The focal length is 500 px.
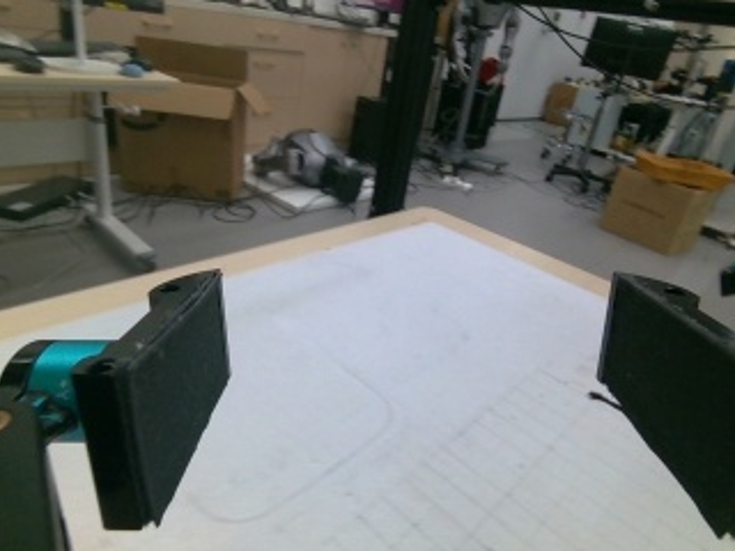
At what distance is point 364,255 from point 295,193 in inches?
78.40

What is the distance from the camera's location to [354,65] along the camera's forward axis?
310.4 centimetres

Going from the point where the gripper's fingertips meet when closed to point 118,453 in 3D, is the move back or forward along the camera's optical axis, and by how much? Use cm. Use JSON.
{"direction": "back", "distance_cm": 5.2}

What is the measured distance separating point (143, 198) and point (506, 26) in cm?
293.7

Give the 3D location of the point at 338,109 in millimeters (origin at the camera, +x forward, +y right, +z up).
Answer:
(3146, -182, 1052)

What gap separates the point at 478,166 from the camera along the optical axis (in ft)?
11.495

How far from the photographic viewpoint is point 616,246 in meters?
2.570

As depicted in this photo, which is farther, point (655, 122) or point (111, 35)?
point (655, 122)

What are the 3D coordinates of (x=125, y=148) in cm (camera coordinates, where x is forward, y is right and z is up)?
(220.1, -107.7, 56.7)

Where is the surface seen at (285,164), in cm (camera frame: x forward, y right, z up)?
(254.8, -41.7, 57.0)

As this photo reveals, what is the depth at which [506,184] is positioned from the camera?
10.838 ft

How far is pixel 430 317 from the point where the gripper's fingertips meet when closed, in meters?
0.357

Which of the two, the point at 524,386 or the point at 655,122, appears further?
the point at 655,122

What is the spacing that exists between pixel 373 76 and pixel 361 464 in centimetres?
327.6

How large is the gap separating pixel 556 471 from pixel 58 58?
68.21 inches

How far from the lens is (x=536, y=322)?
1.597 ft

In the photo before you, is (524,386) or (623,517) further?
(524,386)

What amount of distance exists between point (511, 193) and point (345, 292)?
9.386ft

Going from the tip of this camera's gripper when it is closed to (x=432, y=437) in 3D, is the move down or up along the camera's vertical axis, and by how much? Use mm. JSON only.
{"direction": "down", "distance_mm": 100}

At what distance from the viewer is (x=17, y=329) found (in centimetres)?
37.5

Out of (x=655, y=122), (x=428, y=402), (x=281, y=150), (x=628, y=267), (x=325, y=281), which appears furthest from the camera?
(x=655, y=122)

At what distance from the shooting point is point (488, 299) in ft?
1.695

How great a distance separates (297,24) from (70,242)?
168.9 cm

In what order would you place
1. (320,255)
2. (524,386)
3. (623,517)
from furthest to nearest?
(320,255) → (524,386) → (623,517)

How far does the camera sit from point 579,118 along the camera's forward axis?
404.8cm

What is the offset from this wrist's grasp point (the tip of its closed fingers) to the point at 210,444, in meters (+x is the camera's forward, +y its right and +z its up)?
(0.184, -0.104, -0.094)

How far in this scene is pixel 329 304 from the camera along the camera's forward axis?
18.13 inches
